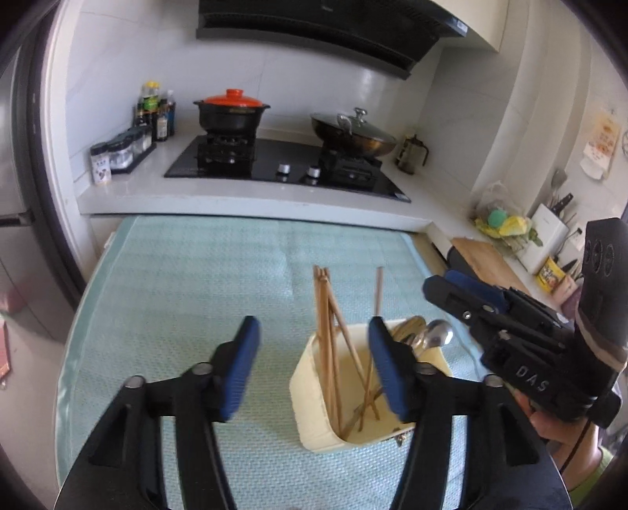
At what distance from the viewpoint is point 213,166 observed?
0.606m

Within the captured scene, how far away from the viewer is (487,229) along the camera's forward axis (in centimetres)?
71.6

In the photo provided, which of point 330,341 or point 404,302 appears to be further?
point 404,302

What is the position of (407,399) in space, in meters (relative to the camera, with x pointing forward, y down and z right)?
(0.070, 0.049, 0.033)

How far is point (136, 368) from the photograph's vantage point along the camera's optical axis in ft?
0.812

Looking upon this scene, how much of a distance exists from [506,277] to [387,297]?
0.387 metres

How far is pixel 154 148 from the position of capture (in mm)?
656

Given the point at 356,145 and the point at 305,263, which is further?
the point at 356,145

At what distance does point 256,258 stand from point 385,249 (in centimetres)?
32.4

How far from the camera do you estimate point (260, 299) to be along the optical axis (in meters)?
0.401

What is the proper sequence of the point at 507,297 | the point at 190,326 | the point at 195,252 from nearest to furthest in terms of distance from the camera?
the point at 507,297 < the point at 190,326 < the point at 195,252

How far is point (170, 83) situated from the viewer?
26.07 inches

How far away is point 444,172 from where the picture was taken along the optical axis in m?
0.865

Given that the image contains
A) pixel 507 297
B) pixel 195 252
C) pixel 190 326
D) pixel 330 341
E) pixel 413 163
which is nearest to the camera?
pixel 507 297

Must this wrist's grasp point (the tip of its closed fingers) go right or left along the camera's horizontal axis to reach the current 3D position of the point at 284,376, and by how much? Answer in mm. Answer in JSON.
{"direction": "left", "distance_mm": 38}

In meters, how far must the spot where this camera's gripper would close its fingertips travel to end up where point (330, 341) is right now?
0.116

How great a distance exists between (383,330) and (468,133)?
3.241ft

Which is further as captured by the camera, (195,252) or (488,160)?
(488,160)

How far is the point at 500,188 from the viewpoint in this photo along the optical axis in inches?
27.62

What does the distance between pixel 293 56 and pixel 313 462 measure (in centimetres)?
118.1

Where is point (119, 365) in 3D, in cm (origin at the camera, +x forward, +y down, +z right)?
(24.1, 15.1, -27.5)

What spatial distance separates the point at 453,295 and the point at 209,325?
1.084 feet

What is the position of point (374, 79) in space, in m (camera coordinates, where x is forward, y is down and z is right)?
(0.830, -0.798, 0.277)

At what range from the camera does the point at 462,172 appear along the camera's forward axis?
0.770 metres

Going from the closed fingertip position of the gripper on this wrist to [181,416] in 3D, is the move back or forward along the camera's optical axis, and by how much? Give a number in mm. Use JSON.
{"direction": "back", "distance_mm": 75}

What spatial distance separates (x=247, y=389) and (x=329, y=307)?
0.169 meters

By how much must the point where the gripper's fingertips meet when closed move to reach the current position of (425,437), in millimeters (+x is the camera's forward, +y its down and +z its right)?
(-81, 15, 32)
